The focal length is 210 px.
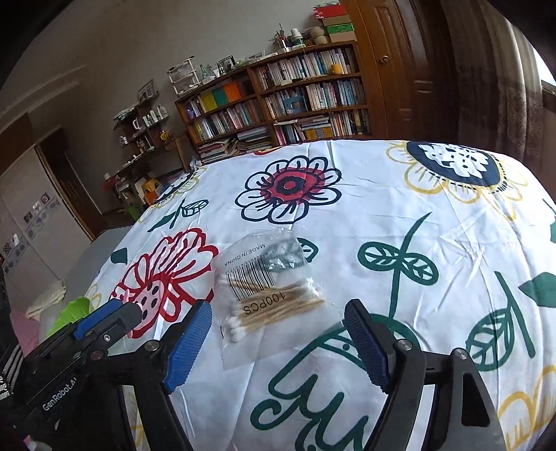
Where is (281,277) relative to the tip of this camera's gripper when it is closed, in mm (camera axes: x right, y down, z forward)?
(0, -13, 22)

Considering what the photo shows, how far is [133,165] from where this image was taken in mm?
1947

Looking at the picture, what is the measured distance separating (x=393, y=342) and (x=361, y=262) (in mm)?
97

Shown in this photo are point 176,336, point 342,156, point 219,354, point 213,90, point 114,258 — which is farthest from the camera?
point 213,90

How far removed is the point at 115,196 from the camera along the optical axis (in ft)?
9.33

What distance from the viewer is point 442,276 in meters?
0.13

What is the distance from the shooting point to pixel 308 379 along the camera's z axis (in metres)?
0.12

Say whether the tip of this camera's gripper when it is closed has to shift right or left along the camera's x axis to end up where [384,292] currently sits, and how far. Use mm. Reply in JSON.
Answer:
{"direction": "right", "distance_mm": 75}

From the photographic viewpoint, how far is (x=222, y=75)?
1320mm

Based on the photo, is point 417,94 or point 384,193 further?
point 417,94

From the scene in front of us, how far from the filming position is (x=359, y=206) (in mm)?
210

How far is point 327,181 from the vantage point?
25.7 cm

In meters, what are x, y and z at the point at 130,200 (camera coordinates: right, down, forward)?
(-2.117, -0.638, 2.460)

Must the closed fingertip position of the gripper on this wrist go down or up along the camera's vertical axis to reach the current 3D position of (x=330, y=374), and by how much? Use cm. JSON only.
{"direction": "down", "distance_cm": 4.6}

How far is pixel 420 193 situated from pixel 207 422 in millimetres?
293

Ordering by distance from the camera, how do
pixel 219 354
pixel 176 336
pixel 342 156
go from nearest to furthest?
pixel 176 336
pixel 219 354
pixel 342 156

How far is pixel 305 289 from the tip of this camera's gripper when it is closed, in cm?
2.7

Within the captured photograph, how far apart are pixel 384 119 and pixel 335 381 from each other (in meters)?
1.77

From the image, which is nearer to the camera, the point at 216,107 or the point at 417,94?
the point at 417,94

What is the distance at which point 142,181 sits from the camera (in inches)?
94.40

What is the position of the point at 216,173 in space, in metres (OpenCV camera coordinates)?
(-0.128, -0.145, 0.403)

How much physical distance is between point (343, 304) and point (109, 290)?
1.090ft

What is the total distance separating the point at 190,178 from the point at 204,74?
1.73 meters

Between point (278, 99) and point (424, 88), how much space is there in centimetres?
121.1

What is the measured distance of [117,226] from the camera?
8.767ft

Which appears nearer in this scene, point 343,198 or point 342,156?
point 343,198

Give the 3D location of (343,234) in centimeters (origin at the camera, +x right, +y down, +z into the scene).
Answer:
(5.8, -1.0, 19.1)
